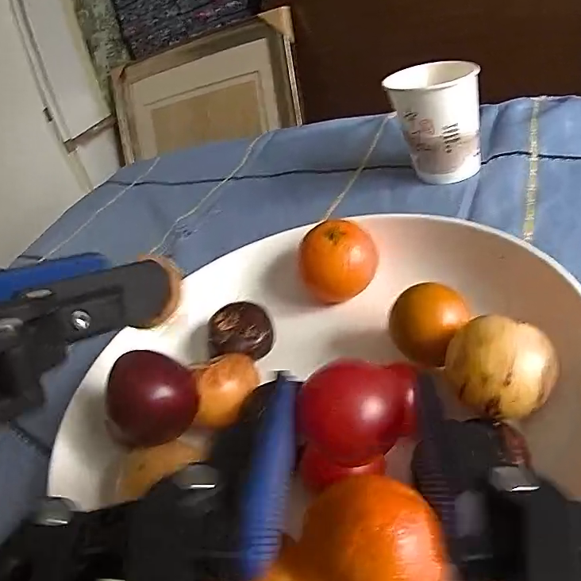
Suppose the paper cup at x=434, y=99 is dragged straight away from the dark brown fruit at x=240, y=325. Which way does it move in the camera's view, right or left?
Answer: right
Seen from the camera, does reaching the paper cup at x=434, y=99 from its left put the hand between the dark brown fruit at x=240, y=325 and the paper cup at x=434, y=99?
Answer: yes
